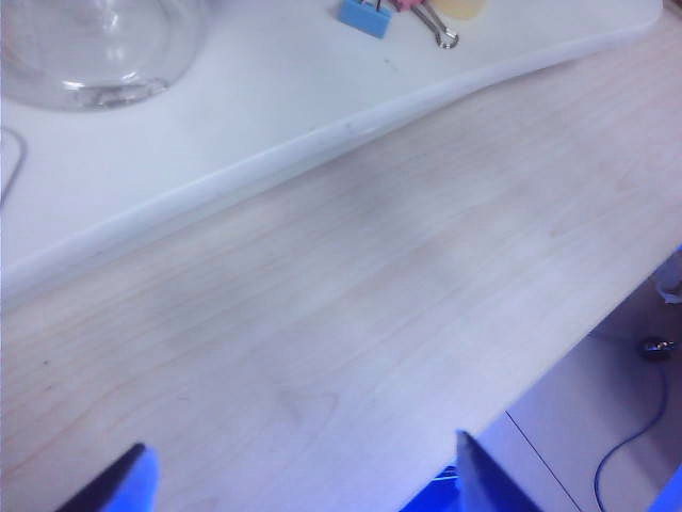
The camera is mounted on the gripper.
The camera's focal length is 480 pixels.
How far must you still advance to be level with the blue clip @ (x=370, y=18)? 0.216 meters
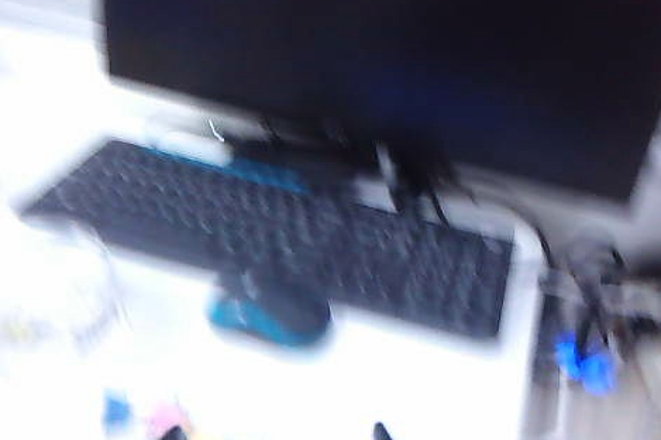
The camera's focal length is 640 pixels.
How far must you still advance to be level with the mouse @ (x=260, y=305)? 0.292 meters
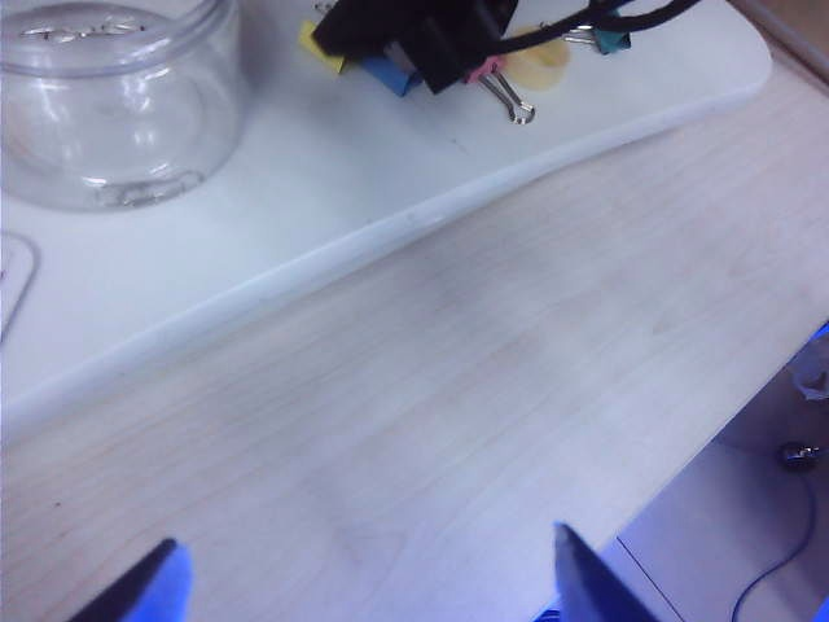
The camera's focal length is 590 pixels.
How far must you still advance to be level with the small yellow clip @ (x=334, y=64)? 0.223 meters
